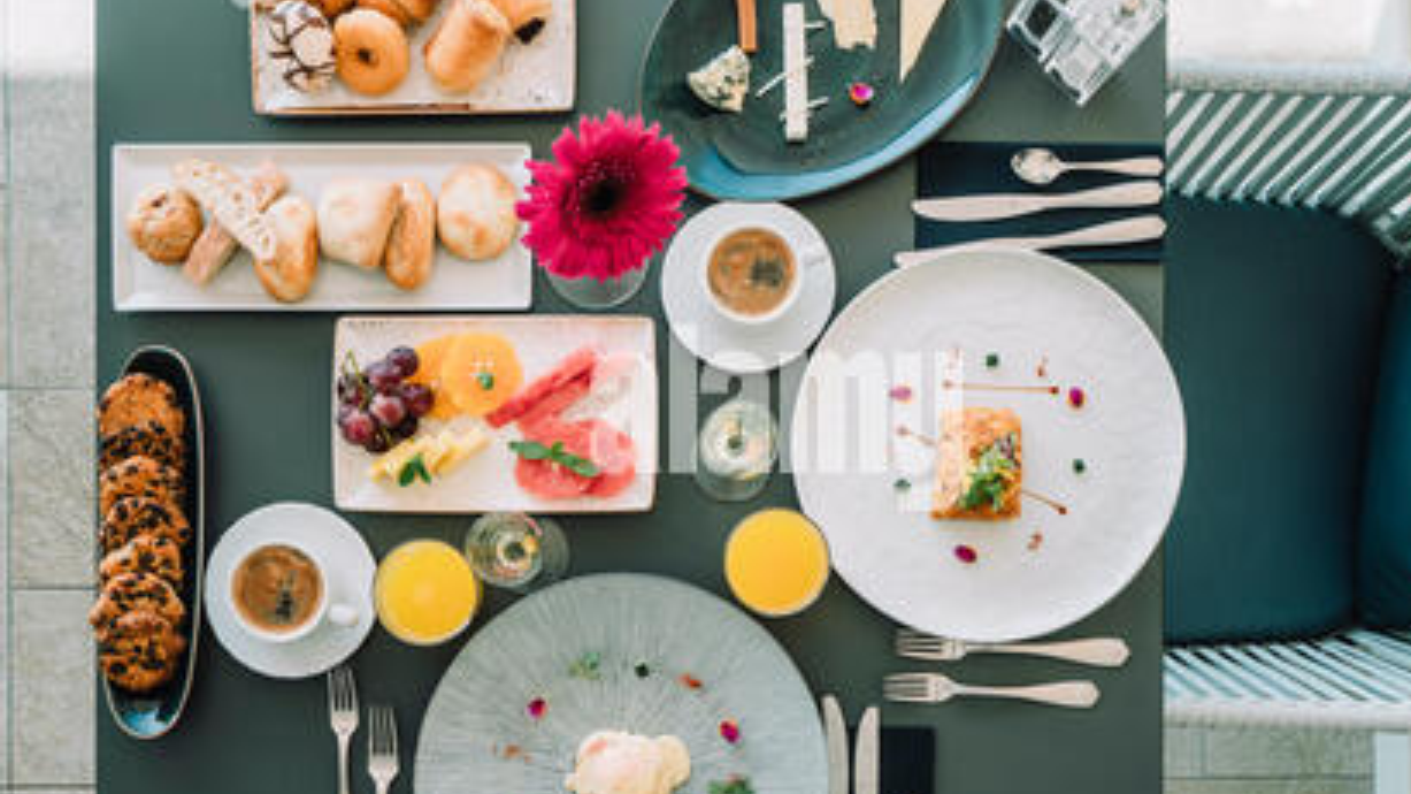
> What's your best estimate of how long the dark bowl with bread is in mm? Reply in plain English.
The overall length of the dark bowl with bread works out to 316 mm.
> What's the grasp width for the dark bowl with bread in mm? Reply in plain English.
The real width of the dark bowl with bread is roughly 84 mm.
> Next: overall length of the teal cushion at (1271, 415). In mm, please. Reply in plain English.
At its longest, the teal cushion at (1271, 415) measures roughly 419 mm.
> what's the real distance the white round plate at (622, 692) to the teal cushion at (1271, 415)
In mm, please. Reply in plain English.
Straight-line distance, the white round plate at (622, 692) to the teal cushion at (1271, 415): 686 mm.
> real length of the knife at (1057, 239) in mm? Reply in plain English.
The longest visible dimension of the knife at (1057, 239) is 220 mm.
